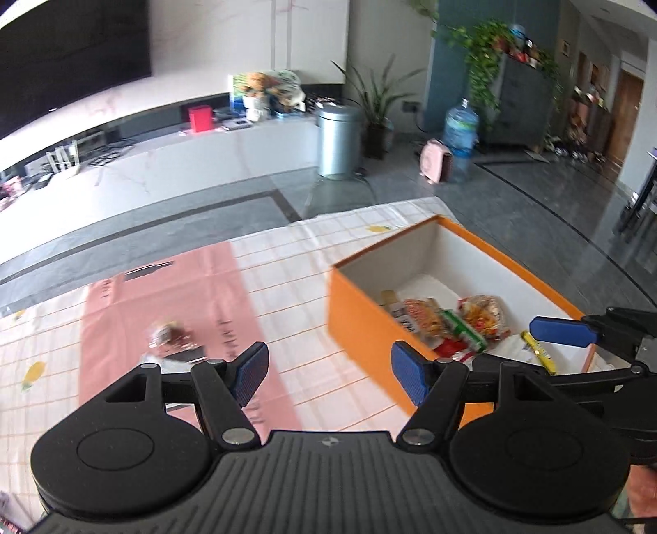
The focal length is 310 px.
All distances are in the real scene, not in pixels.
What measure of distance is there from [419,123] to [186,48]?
1.845 m

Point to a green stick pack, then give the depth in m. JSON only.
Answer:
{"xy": [464, 329], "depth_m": 0.367}

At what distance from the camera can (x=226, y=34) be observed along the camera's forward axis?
1.236 meters

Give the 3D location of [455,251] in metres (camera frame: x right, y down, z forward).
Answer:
(0.192, -0.036, 0.435)

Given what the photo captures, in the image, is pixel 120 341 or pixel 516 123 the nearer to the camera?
pixel 120 341

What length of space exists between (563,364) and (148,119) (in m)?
2.024

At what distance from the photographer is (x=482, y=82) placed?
1954mm

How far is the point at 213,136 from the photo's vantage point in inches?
55.44

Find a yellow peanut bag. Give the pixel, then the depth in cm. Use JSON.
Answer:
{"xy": [423, 314], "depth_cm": 38.5}

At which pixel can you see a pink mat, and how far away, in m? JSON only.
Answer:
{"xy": [164, 296], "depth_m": 0.436}

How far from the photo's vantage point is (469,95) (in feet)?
7.017

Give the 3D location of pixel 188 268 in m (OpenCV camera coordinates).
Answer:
(-0.239, -0.012, 0.485)

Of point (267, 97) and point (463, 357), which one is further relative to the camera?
point (267, 97)

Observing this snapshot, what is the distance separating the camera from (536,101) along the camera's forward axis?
2.167 meters

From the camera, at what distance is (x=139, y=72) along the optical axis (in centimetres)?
108.6

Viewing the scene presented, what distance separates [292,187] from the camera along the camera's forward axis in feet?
5.257

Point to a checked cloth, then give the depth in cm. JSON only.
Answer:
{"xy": [288, 255], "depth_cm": 51.8}

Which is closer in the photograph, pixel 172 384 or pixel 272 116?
pixel 172 384

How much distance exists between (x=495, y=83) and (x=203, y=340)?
9.149 ft

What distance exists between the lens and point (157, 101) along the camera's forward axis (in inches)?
51.89

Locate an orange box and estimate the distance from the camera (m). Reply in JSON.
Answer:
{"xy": [361, 312], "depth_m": 0.310}

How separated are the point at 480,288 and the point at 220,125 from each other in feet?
5.316
